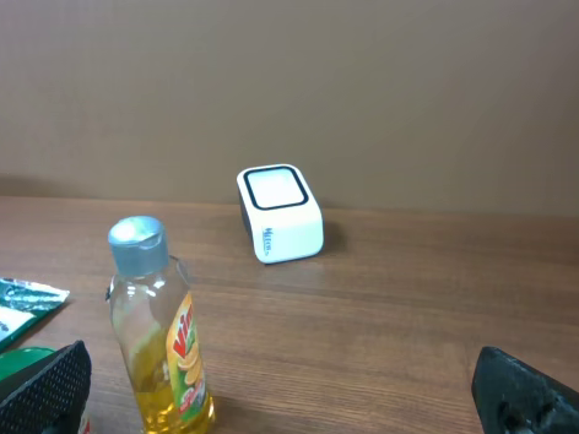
When painting this scene from back to front, would the bottle at <151, 299> be painted after the white barcode scanner?
Answer:
Yes.
Drawing a vertical divider line midway between the bottle at <151, 299> and the white barcode scanner, which side of it is the white barcode scanner on, right or left?
Answer:
Right.
A list sorted from nearest to farthest from the camera puts the white barcode scanner before the bottle at <151, 299>. Is that order wrong or correct?
Answer:
Wrong.
Suppose wrapping paper unrolled sideways across the frame reached the bottle at <151, 299> first and the white barcode scanner second. Which edge, left or right, did it start at?
Answer:
Left.
